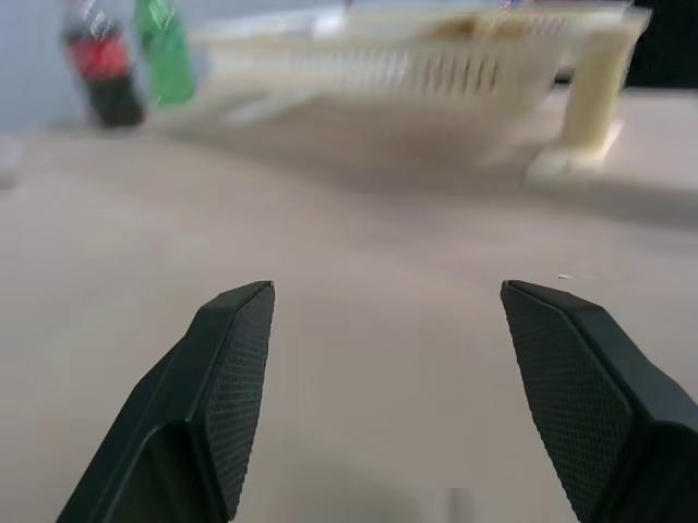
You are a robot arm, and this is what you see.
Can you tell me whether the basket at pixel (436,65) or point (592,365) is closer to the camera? Point (592,365) is closer.
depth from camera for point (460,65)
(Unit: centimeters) 29.7 cm.
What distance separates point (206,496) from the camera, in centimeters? Close to 6.3 cm.
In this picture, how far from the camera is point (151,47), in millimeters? That's 536 mm.
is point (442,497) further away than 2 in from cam Yep.
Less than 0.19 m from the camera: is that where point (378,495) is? Yep.
